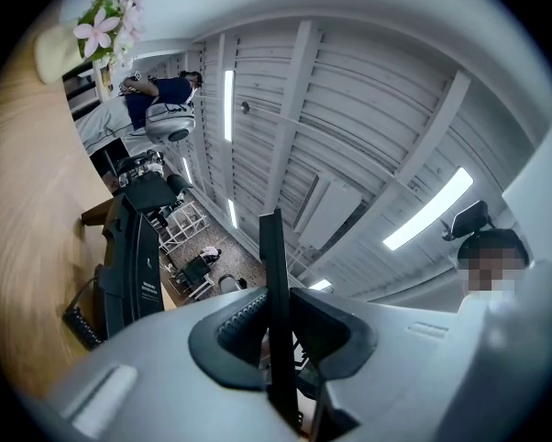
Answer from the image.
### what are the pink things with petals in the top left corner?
Pink flowers

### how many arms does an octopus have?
An octopus has eight arms.

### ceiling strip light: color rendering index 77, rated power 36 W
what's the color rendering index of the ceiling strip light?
77

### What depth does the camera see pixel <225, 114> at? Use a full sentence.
Looking through the camera, pixel <225, 114> is about 1.90 m away.

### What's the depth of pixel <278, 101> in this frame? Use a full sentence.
From the lens, pixel <278, 101> is about 1.79 m away.

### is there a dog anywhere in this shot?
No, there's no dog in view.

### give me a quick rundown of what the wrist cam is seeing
It's a fisheye view of an indoor workspace with a white beamed ceiling and long strip lights. A dark gripper is in the middle foreground, with a wooden tabletop and black equipment to the left. A person with a blurred face is at the right, and there's other gear and furniture further back.

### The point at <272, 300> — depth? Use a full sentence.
From where the picture was taken, the point at <272, 300> is about 0.10 m away.

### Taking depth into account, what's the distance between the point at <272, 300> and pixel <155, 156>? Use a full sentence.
The straight-line distance between the point at <272, 300> and pixel <155, 156> is 7.40 m.

